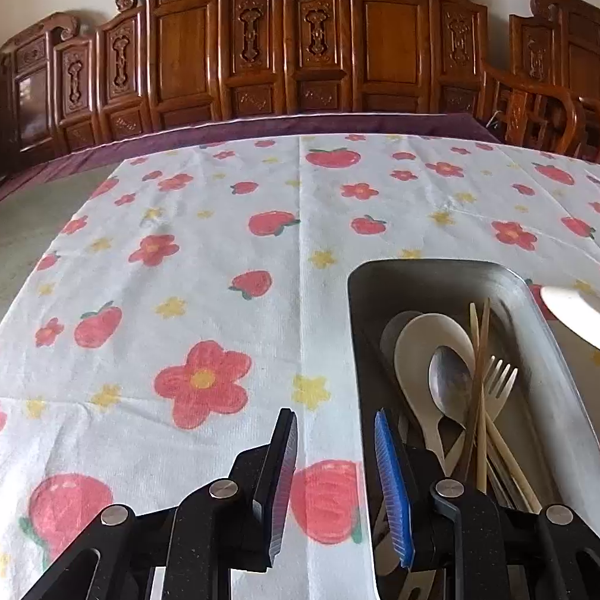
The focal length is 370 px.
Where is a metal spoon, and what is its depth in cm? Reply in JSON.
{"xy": [448, 379], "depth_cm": 20.2}
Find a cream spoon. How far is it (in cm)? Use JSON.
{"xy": [424, 352], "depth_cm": 20.9}
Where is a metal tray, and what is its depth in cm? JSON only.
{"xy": [585, 418], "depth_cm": 15.4}
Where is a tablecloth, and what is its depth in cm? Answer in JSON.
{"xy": [219, 281], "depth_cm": 30.2}
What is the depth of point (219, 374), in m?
0.238
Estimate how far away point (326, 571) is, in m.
0.156
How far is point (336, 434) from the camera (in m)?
0.210
